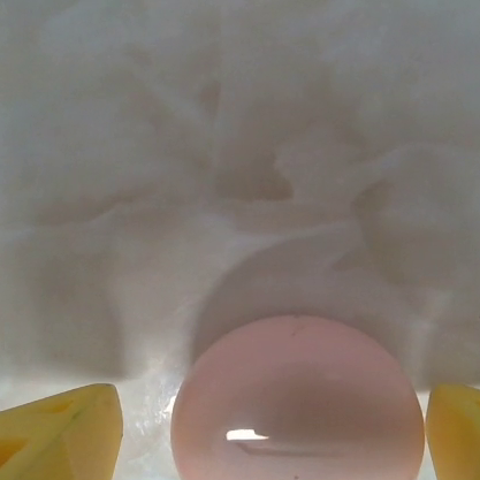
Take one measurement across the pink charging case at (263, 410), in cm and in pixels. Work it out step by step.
Actual size ≈ 5.0 cm
Edges: (174, 410), (420, 410)
Size in pixels = 420 − 174 = 246 px
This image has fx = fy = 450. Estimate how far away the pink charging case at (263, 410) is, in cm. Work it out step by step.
Depth = focal length × actual size / size in pixels = 450 × 5.0 / 246 = 9.1 cm
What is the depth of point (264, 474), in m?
0.088
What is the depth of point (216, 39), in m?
0.078
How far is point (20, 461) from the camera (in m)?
0.063
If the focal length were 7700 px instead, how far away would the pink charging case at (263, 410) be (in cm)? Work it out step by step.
Depth = focal length × actual size / size in pixels = 7700 × 5.0 / 246 = 156.5 cm
